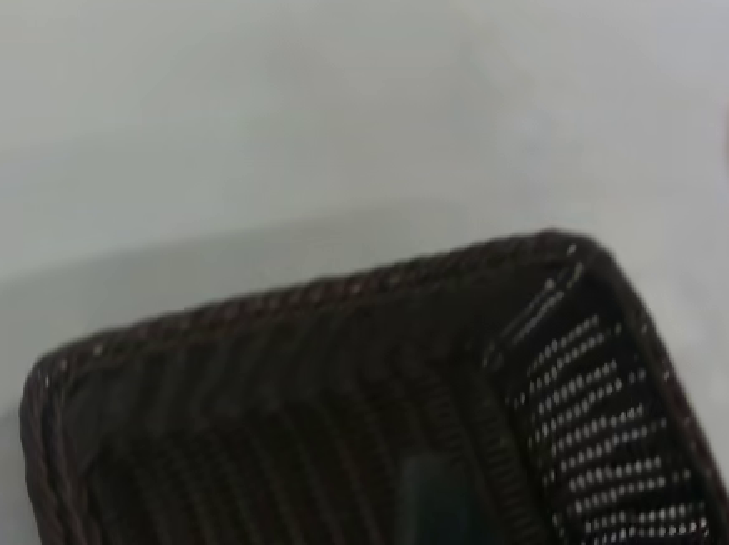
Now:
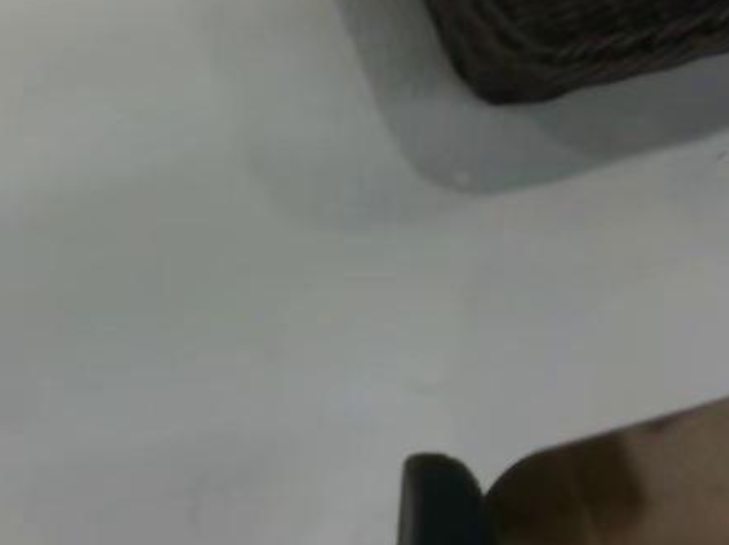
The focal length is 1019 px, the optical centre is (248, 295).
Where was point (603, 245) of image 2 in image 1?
out of view
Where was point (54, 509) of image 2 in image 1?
out of view
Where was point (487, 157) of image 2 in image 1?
out of view
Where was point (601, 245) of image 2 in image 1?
out of view
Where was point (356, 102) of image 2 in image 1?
out of view
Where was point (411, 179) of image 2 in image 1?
out of view
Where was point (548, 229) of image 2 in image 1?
out of view
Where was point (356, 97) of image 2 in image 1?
out of view
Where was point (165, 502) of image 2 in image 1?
out of view
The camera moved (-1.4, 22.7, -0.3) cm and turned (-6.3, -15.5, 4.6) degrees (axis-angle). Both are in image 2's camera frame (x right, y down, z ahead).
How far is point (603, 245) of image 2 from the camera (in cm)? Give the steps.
In image 1: out of view, so can't triangulate
Depth: about 45.2 cm
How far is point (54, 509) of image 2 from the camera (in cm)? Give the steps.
In image 1: out of view, so can't triangulate
Depth: about 42.0 cm
